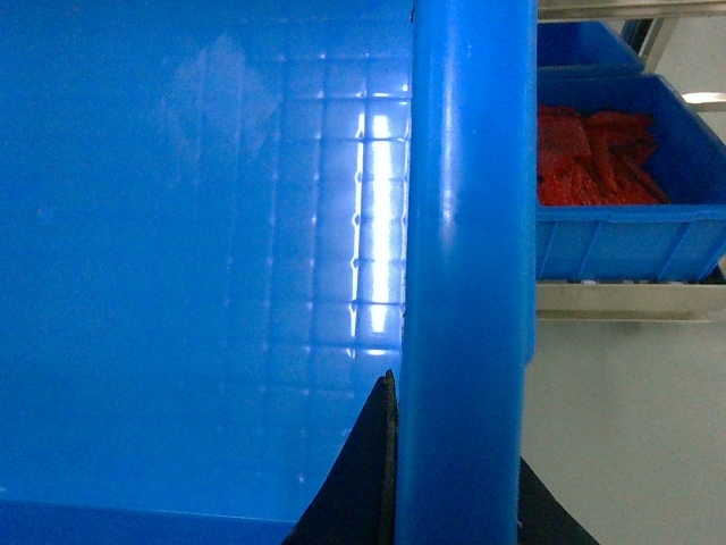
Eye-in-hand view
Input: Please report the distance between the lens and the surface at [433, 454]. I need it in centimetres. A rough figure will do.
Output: 6 cm
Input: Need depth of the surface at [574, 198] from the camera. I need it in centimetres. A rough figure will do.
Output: 90 cm
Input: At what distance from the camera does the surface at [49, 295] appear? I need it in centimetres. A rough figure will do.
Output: 24 cm
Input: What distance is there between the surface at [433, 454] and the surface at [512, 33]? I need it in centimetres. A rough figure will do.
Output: 6 cm
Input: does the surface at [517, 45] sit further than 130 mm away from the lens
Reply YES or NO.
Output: NO
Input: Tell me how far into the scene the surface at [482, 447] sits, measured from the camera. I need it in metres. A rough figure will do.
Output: 0.06 m
